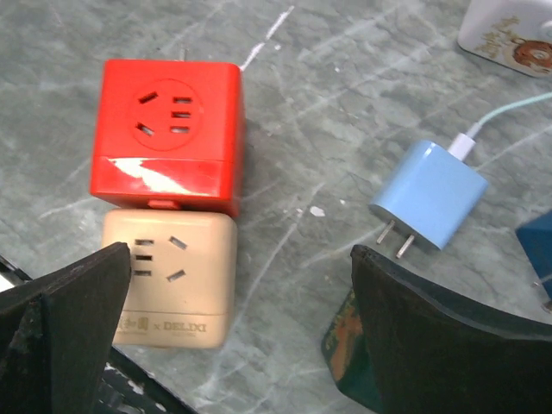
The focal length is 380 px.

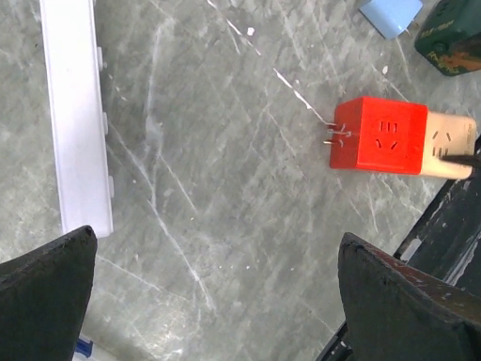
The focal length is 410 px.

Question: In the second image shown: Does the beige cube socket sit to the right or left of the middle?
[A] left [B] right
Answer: B

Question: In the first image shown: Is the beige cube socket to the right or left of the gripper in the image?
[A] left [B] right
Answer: A

